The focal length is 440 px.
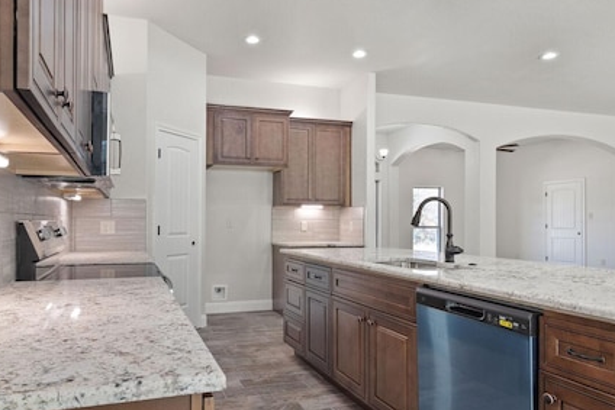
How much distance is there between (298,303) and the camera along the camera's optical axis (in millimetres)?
3578

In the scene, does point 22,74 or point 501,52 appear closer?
point 22,74

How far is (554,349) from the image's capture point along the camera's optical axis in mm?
1521

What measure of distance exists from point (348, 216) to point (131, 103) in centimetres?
317

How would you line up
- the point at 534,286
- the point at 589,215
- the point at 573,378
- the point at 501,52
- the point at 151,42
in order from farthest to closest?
the point at 589,215, the point at 501,52, the point at 151,42, the point at 534,286, the point at 573,378

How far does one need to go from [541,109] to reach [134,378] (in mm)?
7819

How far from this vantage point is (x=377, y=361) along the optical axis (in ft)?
8.01

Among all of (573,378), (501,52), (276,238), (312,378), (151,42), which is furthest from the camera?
(276,238)

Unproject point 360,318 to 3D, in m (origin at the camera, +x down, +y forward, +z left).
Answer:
(0.68, 2.62, -0.30)

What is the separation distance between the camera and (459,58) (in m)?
5.13

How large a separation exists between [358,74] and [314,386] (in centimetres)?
396

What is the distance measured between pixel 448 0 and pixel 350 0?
2.60 feet

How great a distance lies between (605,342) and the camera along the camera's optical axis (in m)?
1.37

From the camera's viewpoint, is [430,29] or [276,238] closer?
[430,29]

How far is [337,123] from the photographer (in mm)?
5910

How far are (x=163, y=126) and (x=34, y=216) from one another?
216 cm

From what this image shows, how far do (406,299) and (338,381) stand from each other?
3.27 ft

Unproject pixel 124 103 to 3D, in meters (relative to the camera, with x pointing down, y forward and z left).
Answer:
(-0.91, 3.93, 1.67)

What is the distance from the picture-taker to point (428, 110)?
6.59 meters

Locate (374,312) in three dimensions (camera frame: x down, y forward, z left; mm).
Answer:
(605, 2479, -367)

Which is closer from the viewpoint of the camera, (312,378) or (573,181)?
(312,378)

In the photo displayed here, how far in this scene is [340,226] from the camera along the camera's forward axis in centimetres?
624

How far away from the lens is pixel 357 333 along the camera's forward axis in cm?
264
